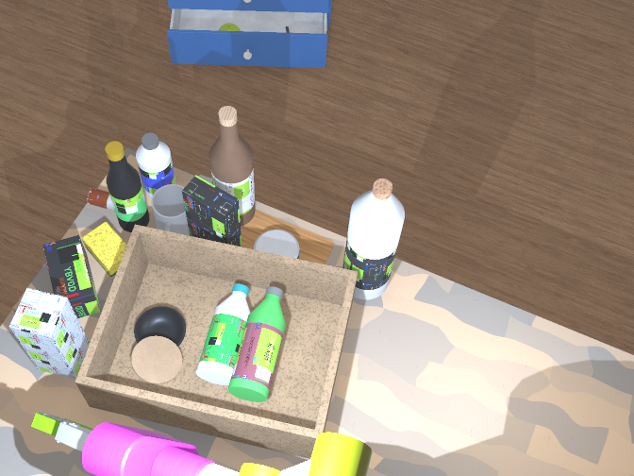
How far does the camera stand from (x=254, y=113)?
2748 mm

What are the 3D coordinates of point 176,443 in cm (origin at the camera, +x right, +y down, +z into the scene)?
(-16.4, 24.0, 98.7)

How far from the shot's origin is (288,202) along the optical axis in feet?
8.47

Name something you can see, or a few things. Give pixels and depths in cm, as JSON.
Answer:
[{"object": "sponge", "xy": [106, 247], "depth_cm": 155.2}, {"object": "bottle", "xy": [155, 163], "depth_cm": 155.8}, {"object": "battery", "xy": [100, 198], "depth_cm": 161.2}]

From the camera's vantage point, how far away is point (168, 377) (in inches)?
56.30

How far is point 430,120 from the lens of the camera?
108.73 inches

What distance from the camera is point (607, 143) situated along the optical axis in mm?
2743

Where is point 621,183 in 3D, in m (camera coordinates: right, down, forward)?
(0.945, -0.169, 2.666)

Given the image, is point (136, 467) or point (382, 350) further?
point (382, 350)

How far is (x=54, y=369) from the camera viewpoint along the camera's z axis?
4.735ft

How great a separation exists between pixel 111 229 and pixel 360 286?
0.47m

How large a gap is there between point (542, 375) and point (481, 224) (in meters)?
1.11

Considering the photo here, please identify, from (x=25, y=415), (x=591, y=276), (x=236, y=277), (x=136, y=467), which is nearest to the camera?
(x=136, y=467)

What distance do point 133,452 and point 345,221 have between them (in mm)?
1686

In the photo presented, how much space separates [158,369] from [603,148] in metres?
1.83

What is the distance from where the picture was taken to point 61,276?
147.9 cm

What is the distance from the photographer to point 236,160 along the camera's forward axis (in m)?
1.45

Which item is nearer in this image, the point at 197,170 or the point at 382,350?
the point at 382,350
